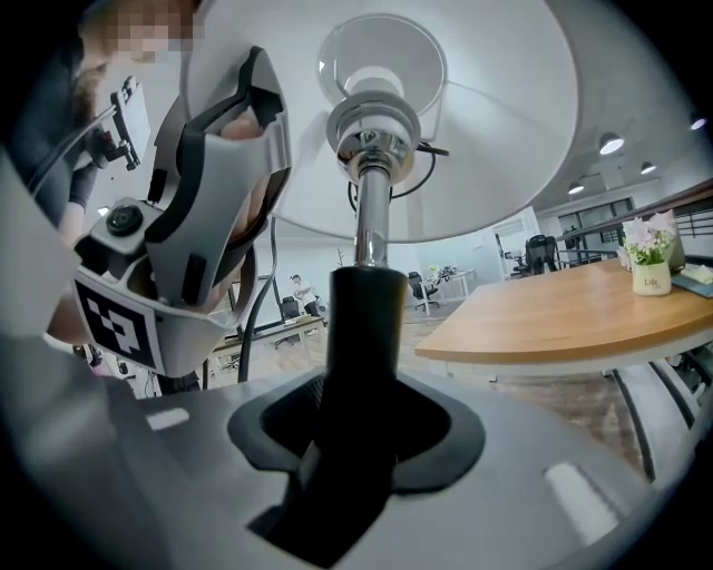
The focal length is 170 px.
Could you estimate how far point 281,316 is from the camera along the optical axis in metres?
1.336

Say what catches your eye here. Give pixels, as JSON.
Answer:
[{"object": "black stem", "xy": [363, 323]}]

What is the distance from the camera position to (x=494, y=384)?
0.930 meters
